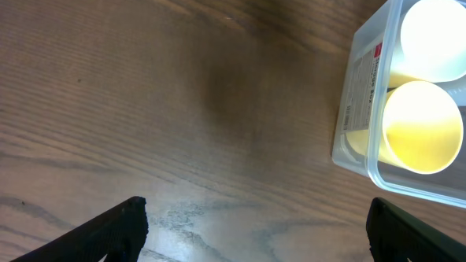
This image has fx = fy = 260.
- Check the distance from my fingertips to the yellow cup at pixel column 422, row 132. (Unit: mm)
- 218 millimeters
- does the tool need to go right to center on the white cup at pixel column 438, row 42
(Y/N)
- Y
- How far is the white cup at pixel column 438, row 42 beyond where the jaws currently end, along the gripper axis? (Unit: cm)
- 16.0 centimeters
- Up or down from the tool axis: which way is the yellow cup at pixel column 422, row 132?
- down
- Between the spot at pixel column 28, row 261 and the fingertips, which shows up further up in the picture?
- the fingertips
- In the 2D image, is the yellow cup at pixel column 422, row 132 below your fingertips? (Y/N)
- N
